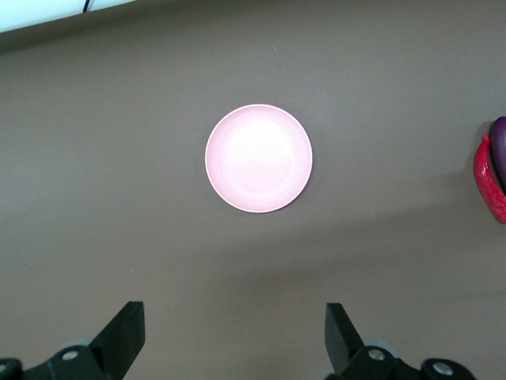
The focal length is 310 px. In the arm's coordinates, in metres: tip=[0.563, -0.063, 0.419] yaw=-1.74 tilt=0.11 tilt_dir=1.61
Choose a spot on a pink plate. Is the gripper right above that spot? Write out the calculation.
Pink plate: at (258, 153)
Where the gripper would land: (273, 202)
Offset right in the picture ~ -0.027 m
Offset up in the picture ~ 0.091 m
Picture right, in the arm's axes = (cos(yaw), sin(yaw)) = (cos(-1.74), sin(-1.74)) = (-0.168, -0.986)
Picture up, in the arm's axes = (-sin(yaw), cos(yaw)) = (0.986, -0.168)
Move = offset right * picture right + offset up * picture up = -0.027 * (-0.168, -0.986) + 0.091 * (0.986, -0.168) = (0.094, 0.011) m
Goal = tip + move = (0.563, -0.063) + (0.094, 0.011) = (0.657, -0.052) m
Distance to move = sqrt(0.094**2 + 0.011**2) = 0.095 m
Lined up (within 0.02 m)? 0.095 >= 0.02, so no
